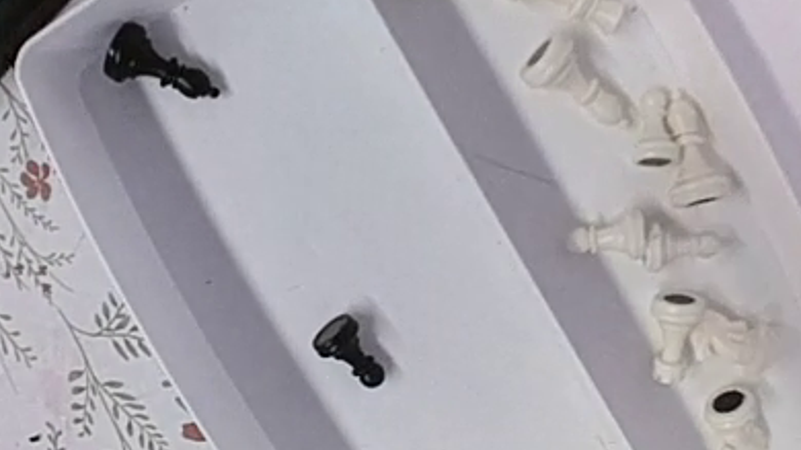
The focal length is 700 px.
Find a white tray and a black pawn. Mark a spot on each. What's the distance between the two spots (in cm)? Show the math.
White tray: pixel (374, 167), depth ~ 21.6 cm
Black pawn: pixel (339, 335), depth ~ 20.4 cm
Offset across the image ~ 5.1 cm
Depth offset = 21.6 - 20.4 = 1.2 cm
Distance = sqrt(offset across the image**2 + depth offset**2) = sqrt(5.1**2 + 1.2**2) = 5.2 cm
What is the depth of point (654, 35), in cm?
22.1
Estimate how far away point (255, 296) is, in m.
0.212
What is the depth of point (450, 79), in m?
0.217
